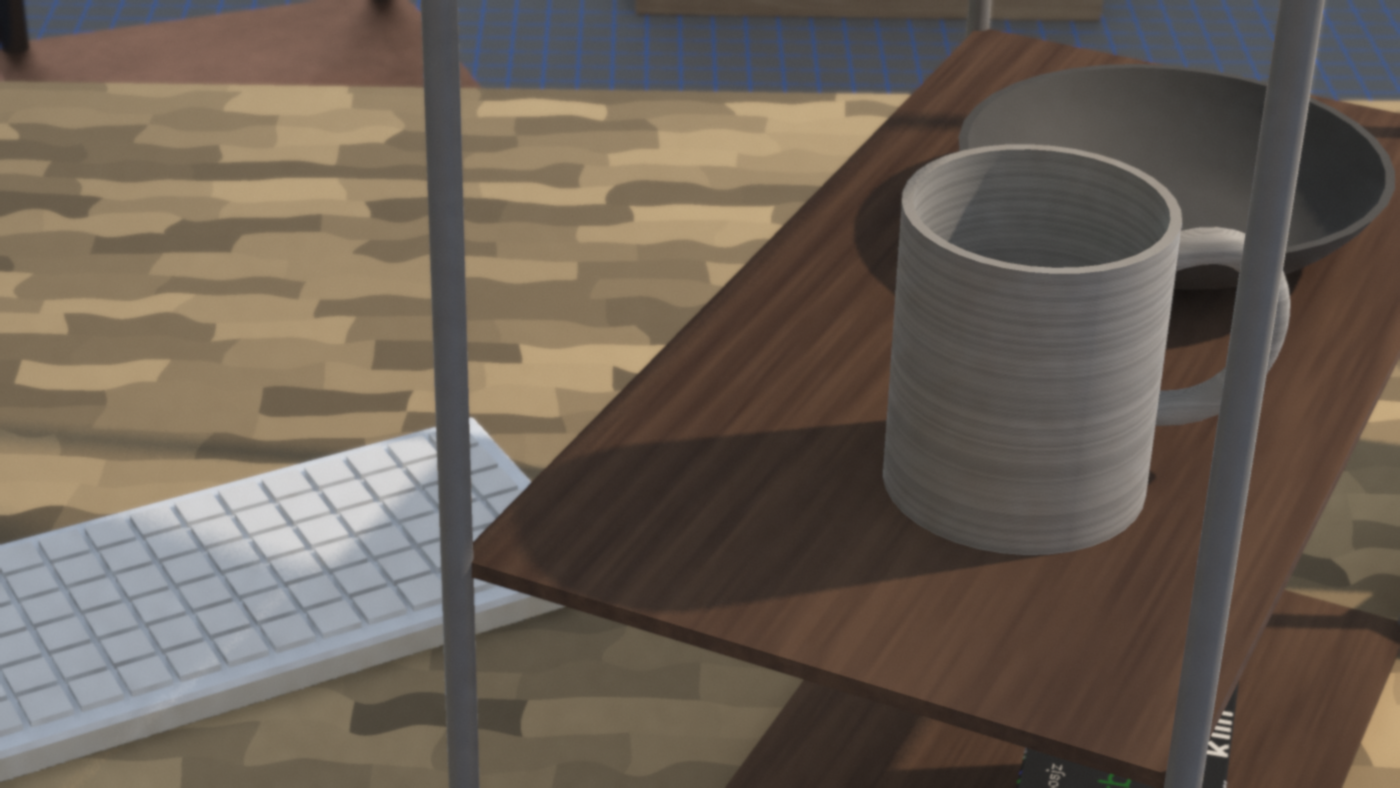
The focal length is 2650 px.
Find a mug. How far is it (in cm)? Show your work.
Location: (1038, 350)
Endpoints: (1049, 553), (1078, 150)
Apparent size = sqrt((1078 - 1049)^2 + (553 - 150)^2) = 404 px
Physical size ≈ 11.1 cm
Depth = focal length * physical size / apparent size = 2650 * 11.1 / 404 = 72.8 cm
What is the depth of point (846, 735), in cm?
98.5
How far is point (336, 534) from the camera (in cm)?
106.8
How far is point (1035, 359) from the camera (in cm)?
68.0
